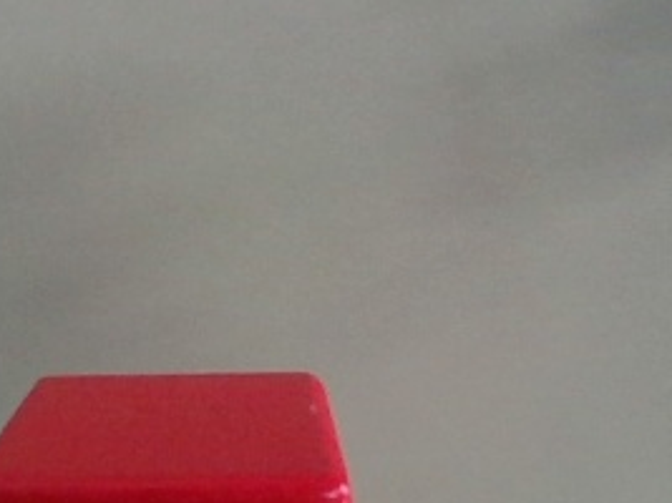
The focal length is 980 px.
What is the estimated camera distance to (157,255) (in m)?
0.372

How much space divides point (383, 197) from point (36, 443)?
254mm

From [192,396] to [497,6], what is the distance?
0.246 meters

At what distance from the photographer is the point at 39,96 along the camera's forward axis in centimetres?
34.4

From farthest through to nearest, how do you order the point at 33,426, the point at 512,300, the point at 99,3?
the point at 512,300 → the point at 99,3 → the point at 33,426

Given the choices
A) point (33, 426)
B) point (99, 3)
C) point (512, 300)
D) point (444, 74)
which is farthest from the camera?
point (512, 300)

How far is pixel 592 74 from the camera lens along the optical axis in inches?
14.76

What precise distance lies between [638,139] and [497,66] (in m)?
0.064

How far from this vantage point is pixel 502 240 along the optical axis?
15.43 inches

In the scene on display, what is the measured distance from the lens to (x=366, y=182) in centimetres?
37.5

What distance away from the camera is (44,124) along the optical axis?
34.8cm

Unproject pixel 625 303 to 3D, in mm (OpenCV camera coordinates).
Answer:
(116, 20, 410)

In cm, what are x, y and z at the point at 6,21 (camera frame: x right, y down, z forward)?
(-11.7, -8.2, 33.4)

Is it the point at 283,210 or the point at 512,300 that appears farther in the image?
the point at 512,300

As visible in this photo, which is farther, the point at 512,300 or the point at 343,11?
the point at 512,300

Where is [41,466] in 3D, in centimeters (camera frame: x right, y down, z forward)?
(-3.9, 2.9, 12.8)

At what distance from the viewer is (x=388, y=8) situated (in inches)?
13.95

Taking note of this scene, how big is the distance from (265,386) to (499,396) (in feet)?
0.880

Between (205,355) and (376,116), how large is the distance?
11.6 centimetres

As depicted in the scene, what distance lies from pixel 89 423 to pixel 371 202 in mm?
243

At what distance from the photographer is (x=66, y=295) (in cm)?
37.1

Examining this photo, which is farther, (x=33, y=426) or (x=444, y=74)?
(x=444, y=74)

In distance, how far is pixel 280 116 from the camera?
36.1 centimetres
